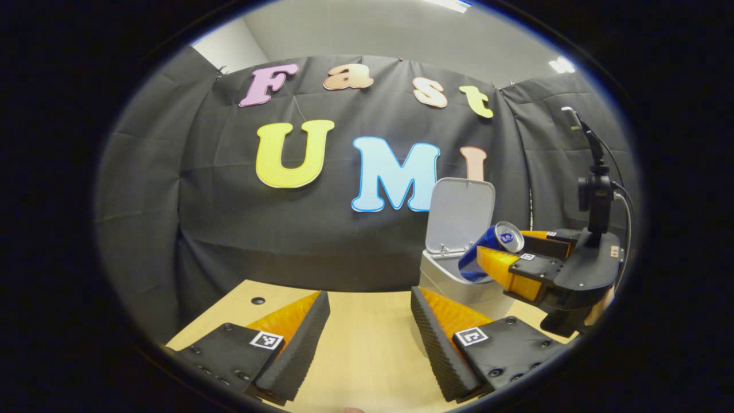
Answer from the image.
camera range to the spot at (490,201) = 0.437 meters
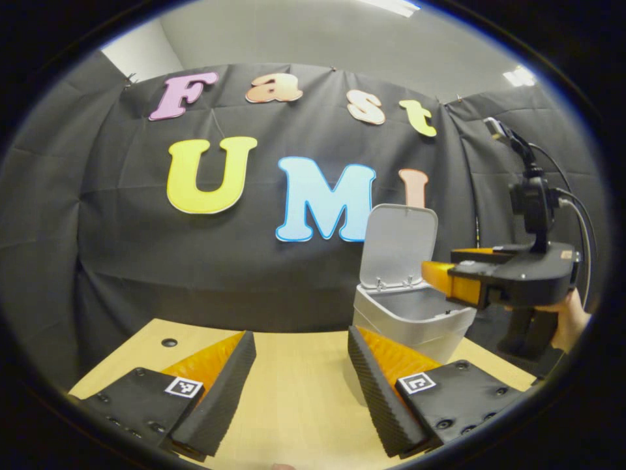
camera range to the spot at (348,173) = 0.790 meters
